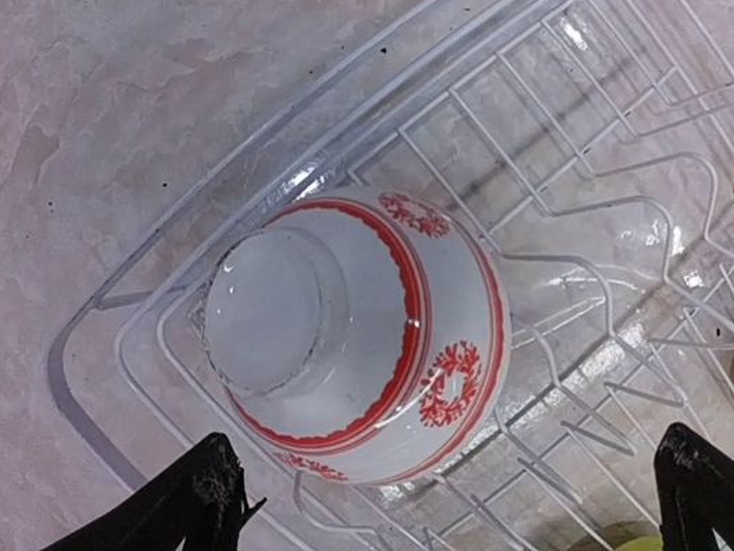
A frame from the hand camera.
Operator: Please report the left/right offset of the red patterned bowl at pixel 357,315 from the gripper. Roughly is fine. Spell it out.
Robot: two centimetres to the left
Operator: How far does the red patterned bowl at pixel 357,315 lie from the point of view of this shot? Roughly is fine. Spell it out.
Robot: thirteen centimetres
